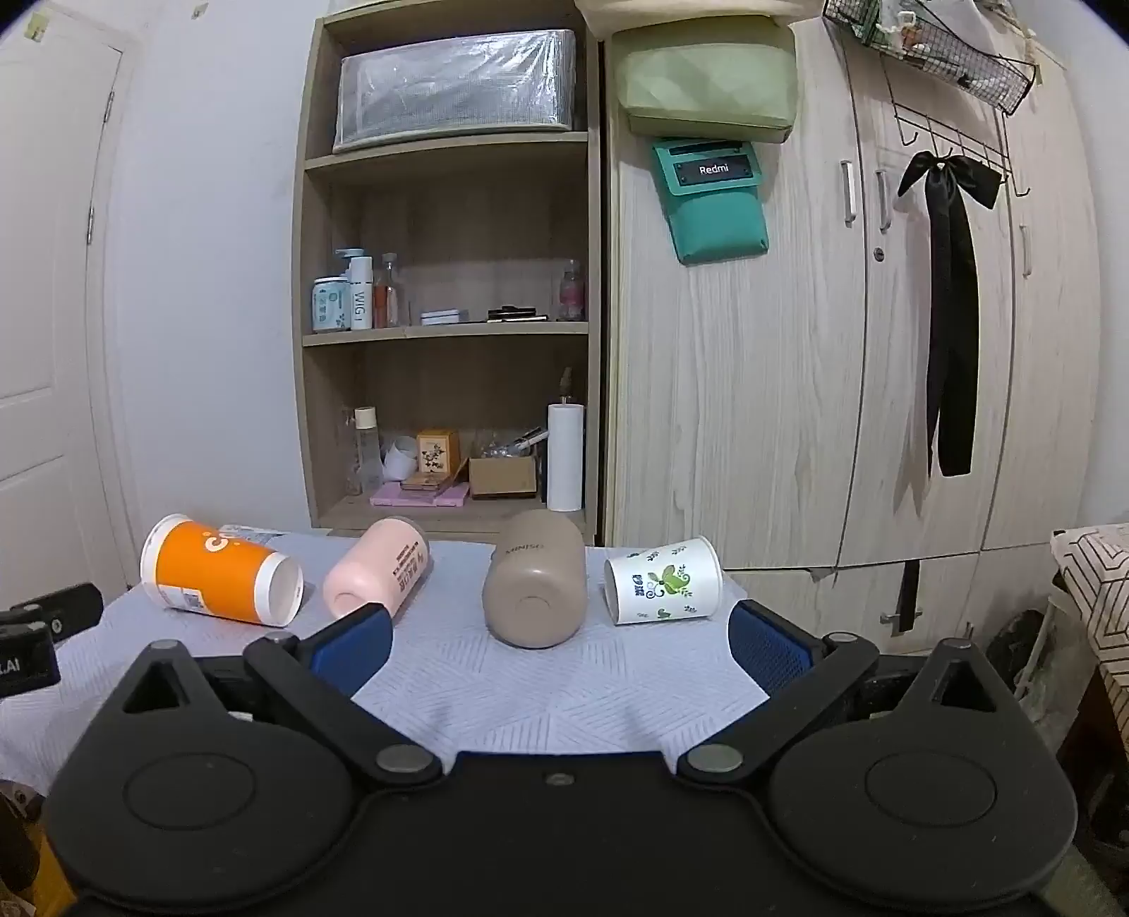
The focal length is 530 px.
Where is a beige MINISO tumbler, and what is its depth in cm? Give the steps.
Position in the image: (535, 593)
Edges: (486, 579), (586, 579)
Size in pixels = 586 - 486 = 100 px
Real size ≈ 6.9 cm
Depth = focal length × real size / size in pixels = 530 × 6.9 / 100 = 36.6 cm
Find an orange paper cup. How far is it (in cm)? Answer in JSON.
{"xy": [194, 568], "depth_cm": 34.4}
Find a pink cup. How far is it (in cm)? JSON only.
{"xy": [386, 561], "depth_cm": 38.5}
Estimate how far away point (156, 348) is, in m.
1.063
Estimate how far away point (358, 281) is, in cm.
76.5
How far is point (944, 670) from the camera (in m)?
0.067
